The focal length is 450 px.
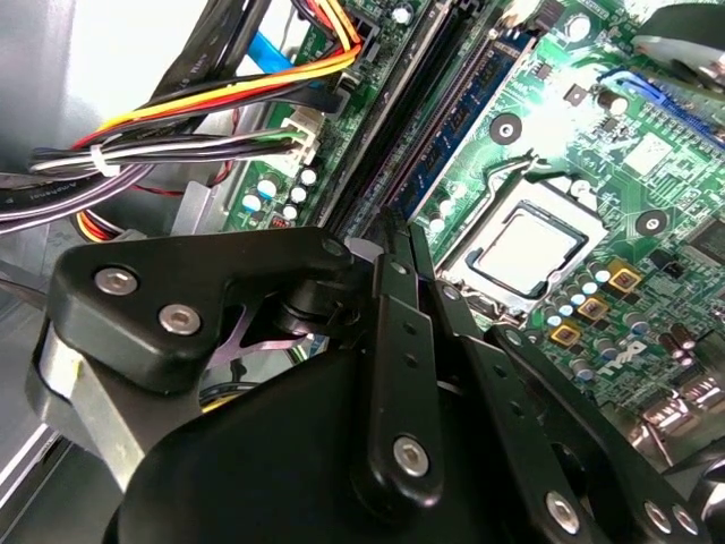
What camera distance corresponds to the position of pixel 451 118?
0.547ft

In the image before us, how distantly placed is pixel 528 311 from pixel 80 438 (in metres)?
0.180

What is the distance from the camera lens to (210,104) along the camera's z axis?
12.3cm

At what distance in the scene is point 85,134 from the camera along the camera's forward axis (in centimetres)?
20.3

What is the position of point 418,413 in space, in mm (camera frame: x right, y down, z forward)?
(9, 24, 74)

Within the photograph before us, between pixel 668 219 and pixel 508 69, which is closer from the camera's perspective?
pixel 508 69

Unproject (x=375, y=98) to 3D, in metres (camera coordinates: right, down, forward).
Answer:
(0.005, -0.062, 0.164)

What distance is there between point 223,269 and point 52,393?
37 mm

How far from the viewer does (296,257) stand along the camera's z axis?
0.354 feet

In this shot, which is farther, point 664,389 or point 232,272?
point 664,389

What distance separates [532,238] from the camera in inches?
7.37

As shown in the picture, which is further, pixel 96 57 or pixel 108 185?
pixel 96 57

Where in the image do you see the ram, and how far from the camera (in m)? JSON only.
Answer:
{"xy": [450, 127], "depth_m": 0.169}

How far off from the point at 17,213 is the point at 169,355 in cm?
9.6

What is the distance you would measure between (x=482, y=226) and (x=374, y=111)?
65mm

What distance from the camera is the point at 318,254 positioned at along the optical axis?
0.375ft

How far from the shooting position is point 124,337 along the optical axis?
0.226 feet

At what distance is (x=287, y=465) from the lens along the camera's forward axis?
0.063m
